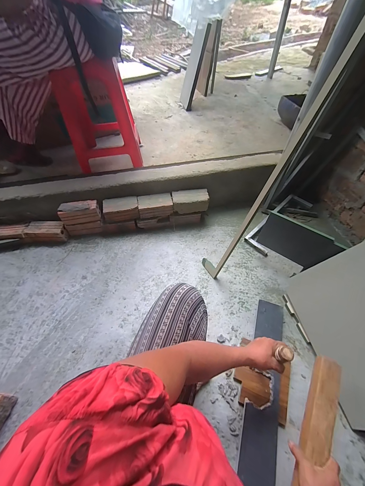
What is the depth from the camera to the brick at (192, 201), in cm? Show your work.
Edges: (172, 203), (209, 199)
True size across the view ~ 19.2 cm
Size in the image = sqrt((209 - 172)**2 + (203 - 199)**2) = 37 px
Focal length ~ 190 px
Distance from the camera = focal length * true size / size in the image = 190 * 19.2 / 37 = 98.6 cm
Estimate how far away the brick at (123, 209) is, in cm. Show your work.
Edges: (102, 212), (138, 207)
True size across the view ~ 18.2 cm
Size in the image = sqrt((138 - 102)**2 + (212 - 207)**2) = 36 px
Distance from the camera = focal length * true size / size in the image = 190 * 18.2 / 36 = 96.1 cm
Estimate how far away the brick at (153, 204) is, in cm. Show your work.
Edges: (138, 207), (173, 204)
True size across the view ~ 18.0 cm
Size in the image = sqrt((173 - 138)**2 + (207 - 204)**2) = 35 px
Distance from the camera = focal length * true size / size in the image = 190 * 18.0 / 35 = 97.7 cm
